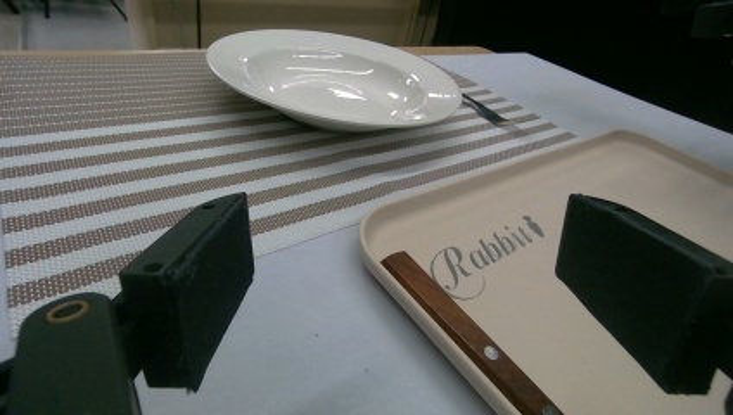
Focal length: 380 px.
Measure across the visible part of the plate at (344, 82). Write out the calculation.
True span ≈ 19.8 cm
Edges: (208, 61), (459, 103)
Apparent span = sqrt((459 - 208)^2 + (103 - 61)^2) = 254 px
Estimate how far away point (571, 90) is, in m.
0.54
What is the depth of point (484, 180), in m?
0.27
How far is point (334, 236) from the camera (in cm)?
20.5
